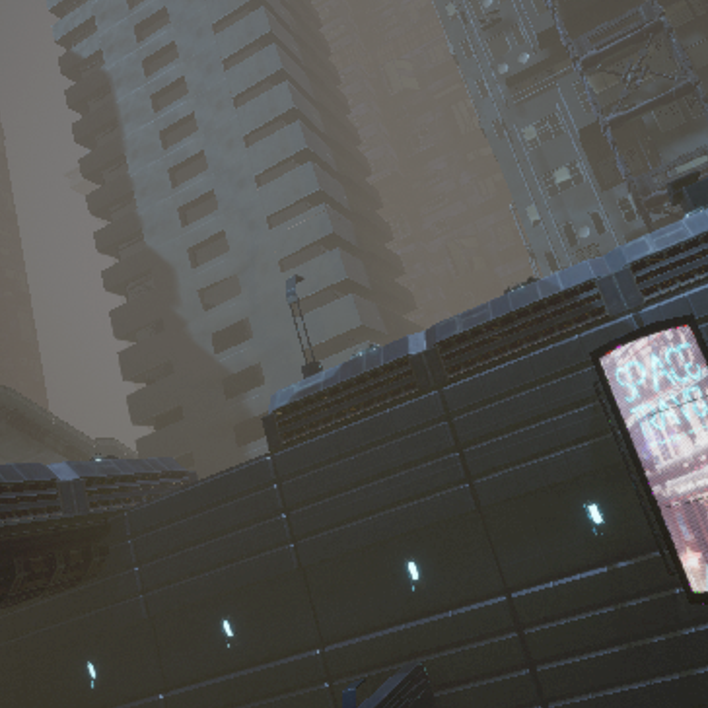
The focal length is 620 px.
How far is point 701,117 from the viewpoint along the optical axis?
2729 cm

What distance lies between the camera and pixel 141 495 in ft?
79.4

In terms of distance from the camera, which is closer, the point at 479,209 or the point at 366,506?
the point at 366,506

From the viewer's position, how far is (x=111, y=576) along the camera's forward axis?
22.8m

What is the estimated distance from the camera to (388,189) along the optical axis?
72892mm

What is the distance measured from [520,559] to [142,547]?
1285 centimetres

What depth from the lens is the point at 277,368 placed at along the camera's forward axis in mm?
37925

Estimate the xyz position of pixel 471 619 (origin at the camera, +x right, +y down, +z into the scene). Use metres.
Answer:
(3.34, 7.30, 16.94)

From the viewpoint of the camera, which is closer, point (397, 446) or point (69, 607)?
point (397, 446)

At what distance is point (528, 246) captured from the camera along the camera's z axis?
1414 inches

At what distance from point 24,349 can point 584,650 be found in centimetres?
8212

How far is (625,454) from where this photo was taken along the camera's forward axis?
51.2ft

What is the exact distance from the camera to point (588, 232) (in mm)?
30437

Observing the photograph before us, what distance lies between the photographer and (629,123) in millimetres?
30563

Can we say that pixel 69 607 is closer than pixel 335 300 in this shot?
Yes

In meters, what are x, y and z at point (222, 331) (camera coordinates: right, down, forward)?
(-7.81, -1.43, 40.12)

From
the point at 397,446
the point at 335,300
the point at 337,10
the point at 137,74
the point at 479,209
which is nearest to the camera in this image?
the point at 397,446

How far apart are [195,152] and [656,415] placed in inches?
1414

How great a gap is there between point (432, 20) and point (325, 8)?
14.5 metres

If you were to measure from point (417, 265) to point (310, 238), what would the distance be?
100 ft

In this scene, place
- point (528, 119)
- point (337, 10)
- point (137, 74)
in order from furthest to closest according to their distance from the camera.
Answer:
point (337, 10), point (137, 74), point (528, 119)

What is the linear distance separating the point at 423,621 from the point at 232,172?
31856mm

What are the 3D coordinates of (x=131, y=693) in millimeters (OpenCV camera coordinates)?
(-7158, 11232, 21980)
